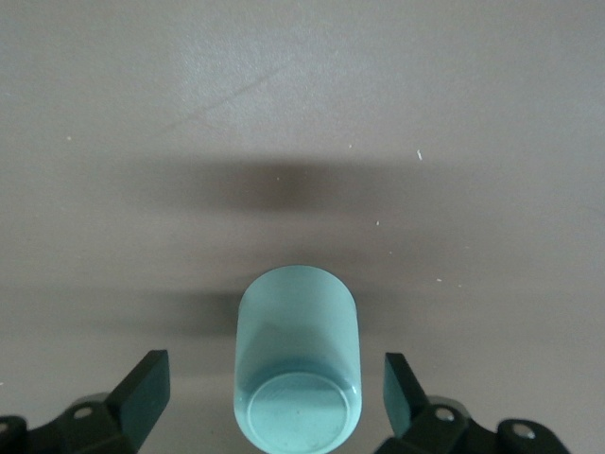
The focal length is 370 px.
how much distance between gripper fingers and the pale mint green tapered cup
(in m)
0.02

